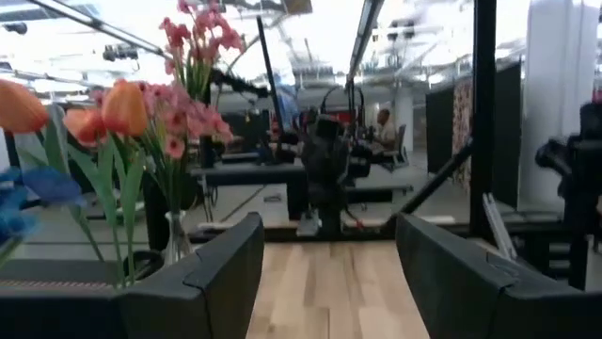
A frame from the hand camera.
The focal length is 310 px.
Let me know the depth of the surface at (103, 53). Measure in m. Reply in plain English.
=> In camera coordinates, the surface at (103, 53) has a depth of 4.47 meters.
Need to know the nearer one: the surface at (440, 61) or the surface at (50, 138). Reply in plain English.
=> Looking at the surface at (440, 61) and the surface at (50, 138), what sits nearer the lens is the surface at (50, 138).
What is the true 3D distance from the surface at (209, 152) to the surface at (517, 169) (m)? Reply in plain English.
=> The estimated distance from the surface at (517, 169) to the surface at (209, 152) is 3.90 meters.
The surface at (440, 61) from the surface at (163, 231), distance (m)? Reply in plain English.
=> Going straight from the surface at (440, 61) to the surface at (163, 231) covers 4.75 meters.
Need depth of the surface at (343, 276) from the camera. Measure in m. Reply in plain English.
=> Along the camera's viewing axis, the surface at (343, 276) is 0.57 meters out.
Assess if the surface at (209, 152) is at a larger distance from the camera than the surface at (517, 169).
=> No
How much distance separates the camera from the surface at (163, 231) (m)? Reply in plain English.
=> The surface at (163, 231) has a depth from the camera of 1.56 meters.
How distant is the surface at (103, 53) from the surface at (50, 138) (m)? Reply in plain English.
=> The surface at (103, 53) lies at a distance from the surface at (50, 138) of about 5.30 meters.
